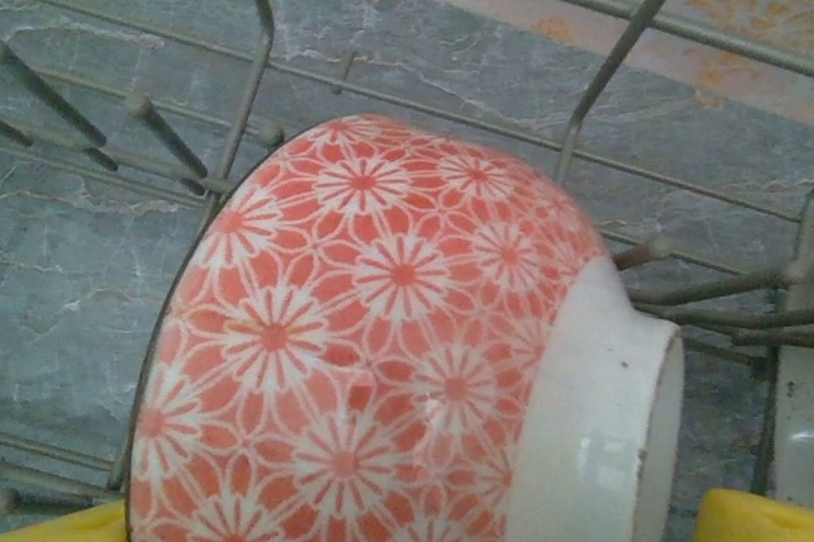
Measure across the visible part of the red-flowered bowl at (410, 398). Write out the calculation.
True size ≈ 7.1 cm
Edge pixels: (140, 389), (680, 389)
Apparent size = 680 − 140 = 540 px
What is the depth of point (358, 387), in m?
0.068
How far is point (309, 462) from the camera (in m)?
0.067
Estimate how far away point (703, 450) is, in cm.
23.1
